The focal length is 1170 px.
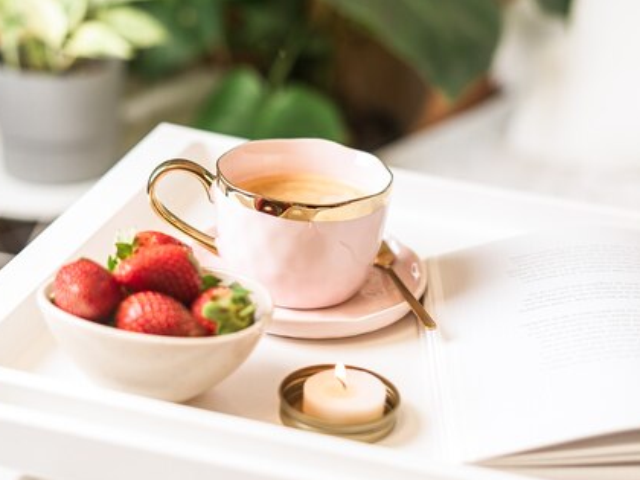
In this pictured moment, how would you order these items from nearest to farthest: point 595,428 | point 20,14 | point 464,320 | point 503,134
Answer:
point 595,428 < point 464,320 < point 20,14 < point 503,134

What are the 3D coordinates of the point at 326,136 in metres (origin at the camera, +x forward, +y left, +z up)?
(1.59, -0.01, 0.14)

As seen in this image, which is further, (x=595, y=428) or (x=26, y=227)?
(x=26, y=227)

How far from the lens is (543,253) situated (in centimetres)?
82

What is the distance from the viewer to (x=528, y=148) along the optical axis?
1641mm

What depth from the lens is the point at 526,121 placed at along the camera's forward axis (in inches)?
64.7

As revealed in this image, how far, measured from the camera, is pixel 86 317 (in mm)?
650

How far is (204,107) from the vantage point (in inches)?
65.4

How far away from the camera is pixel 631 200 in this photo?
4.90 feet

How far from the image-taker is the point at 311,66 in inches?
81.9

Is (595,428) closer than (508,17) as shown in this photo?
Yes

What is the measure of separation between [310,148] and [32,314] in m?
0.23

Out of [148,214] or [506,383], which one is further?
[148,214]

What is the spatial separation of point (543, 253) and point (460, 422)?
0.20 m

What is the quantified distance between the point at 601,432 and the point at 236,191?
268 mm

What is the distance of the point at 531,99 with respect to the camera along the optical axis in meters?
1.64

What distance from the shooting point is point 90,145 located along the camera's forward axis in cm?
148

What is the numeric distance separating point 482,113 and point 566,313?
1.14 meters

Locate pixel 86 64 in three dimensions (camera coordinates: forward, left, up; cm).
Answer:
(148, 30, 22)

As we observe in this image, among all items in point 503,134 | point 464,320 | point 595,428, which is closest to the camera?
point 595,428

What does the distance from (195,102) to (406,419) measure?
1.21 m

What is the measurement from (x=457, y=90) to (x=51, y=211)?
0.55 metres

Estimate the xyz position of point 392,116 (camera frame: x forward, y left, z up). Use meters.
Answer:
(2.30, -0.14, 0.24)
